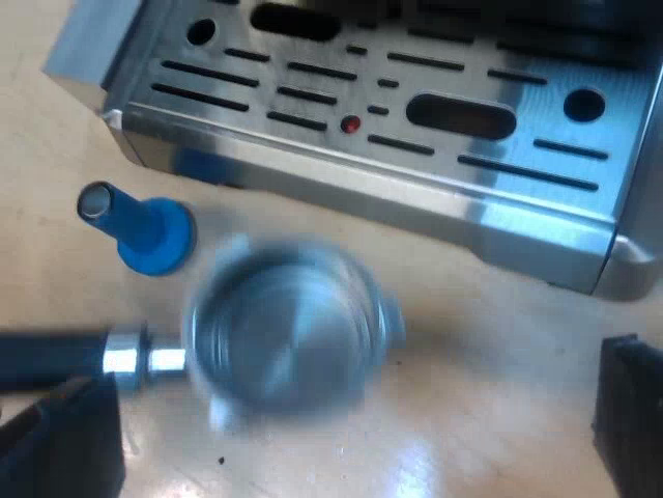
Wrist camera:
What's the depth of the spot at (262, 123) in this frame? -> 35.2 cm.
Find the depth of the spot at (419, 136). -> 32.6 cm.
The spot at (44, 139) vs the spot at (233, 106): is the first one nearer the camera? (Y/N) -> N.
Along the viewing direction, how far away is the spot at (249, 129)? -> 35.4 cm.
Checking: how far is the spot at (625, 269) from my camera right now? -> 29.1 cm.
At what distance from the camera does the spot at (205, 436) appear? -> 36.9 cm.
